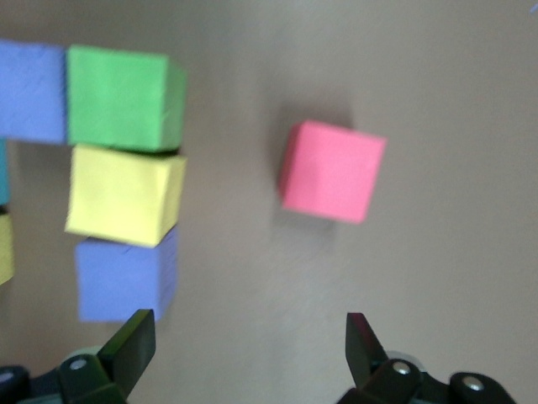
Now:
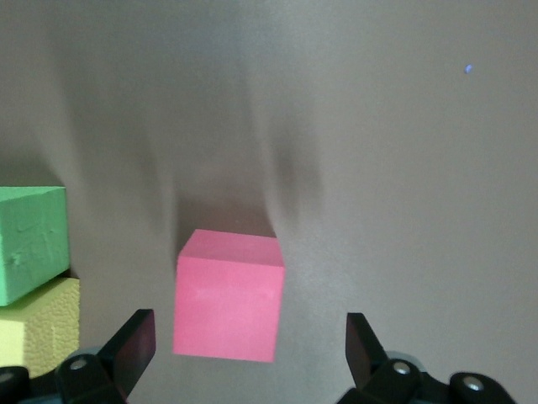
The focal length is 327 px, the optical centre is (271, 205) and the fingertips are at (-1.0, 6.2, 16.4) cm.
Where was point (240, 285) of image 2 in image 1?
[345, 154]
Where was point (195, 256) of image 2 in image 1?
[312, 127]
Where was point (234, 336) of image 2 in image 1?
[335, 197]
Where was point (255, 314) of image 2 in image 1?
[353, 180]
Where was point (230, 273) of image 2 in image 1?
[339, 143]
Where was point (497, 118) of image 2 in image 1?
out of view
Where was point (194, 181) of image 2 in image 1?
[298, 80]
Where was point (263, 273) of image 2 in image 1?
[364, 147]
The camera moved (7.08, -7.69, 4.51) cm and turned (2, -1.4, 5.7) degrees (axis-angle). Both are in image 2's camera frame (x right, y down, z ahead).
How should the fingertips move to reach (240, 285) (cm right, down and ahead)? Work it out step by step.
Same point in image 1: (345, 154)
Lens distortion: small
With the camera's turn undone = (345, 154) rotated by (-2, 1.4, -5.7) degrees = (348, 158)
Disparity in y = 158 - 285 = -127 px
Pixels from centre = 158 - 205 = -47 px
Depth = (focal length * move down - pixels from centre * move ahead) / disparity = (327 * (-7.69) - (-47) * 4.51) / (-127) = (-2514.63 - (-211.97)) / (-127) = -2302.66 / (-127) = 18.1 cm
Right of the camera = (x - centre x) * depth / focal length = (240 - 271) * 18.1 / 327 = -1.7 cm
Down from the camera = (y - centre y) * depth / focal length = (285 - 205) * 18.1 / 327 = 4.4 cm
From the fingertips = (right, down, depth) - fingertips = (-1.7, 4.4, 18.1) - (-1.0, 6.2, 16.4) = (-0.7, -1.8, 1.7) cm
Would the fingertips close on that exact spot? no
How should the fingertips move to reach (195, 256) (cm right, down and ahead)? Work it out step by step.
Same point in image 1: (312, 127)
Lens distortion: small
With the camera's turn undone = (312, 127) rotated by (-2, 1.4, -5.7) degrees = (312, 135)
Disparity in y = 135 - 256 = -121 px
Pixels from centre = 135 - 205 = -70 px
Depth = (focal length * move down - pixels from centre * move ahead) / disparity = (327 * (-7.69) - (-70) * 4.51) / (-121) = (-2514.63 - (-315.7)) / (-121) = -2198.93 / (-121) = 18.2 cm
Right of the camera = (x - centre x) * depth / focal length = (195 - 271) * 18.2 / 327 = -4.2 cm
Down from the camera = (y - centre y) * depth / focal length = (256 - 205) * 18.2 / 327 = 2.8 cm
From the fingertips = (right, down, depth) - fingertips = (-4.2, 2.8, 18.2) - (-1.0, 6.2, 16.4) = (-3.2, -3.4, 1.8) cm
Would the fingertips close on that exact spot? no
